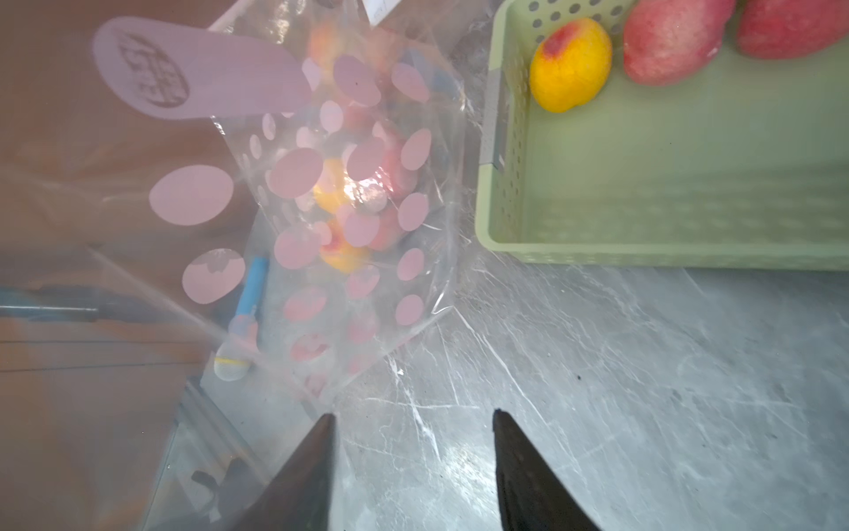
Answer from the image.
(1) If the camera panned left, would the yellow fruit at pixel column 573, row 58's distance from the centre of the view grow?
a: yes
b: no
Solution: a
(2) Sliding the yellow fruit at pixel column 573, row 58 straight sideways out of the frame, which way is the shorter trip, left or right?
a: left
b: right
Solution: b
